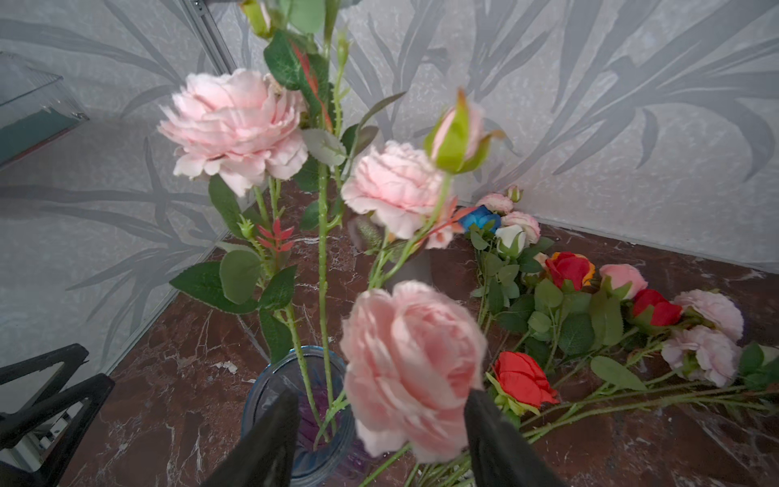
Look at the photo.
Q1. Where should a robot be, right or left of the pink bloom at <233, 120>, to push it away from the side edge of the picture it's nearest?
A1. Left

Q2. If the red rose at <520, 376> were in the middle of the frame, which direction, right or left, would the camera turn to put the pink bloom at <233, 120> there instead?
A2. Left

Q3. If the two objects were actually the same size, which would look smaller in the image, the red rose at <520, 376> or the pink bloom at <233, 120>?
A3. The red rose

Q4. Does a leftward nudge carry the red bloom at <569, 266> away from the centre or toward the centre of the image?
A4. Toward the centre

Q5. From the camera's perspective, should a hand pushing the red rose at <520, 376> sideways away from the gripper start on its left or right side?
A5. Left

